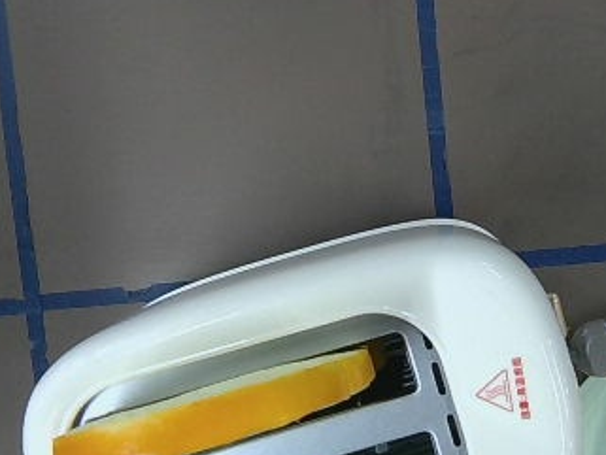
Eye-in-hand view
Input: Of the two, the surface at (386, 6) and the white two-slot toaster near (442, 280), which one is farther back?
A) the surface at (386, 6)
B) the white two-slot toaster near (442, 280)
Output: A
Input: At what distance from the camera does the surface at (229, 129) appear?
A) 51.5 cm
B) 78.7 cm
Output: A
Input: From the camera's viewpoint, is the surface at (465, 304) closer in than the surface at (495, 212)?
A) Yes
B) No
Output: A
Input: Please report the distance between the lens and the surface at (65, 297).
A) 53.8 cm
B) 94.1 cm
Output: A
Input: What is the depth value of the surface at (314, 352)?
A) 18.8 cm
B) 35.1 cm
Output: B
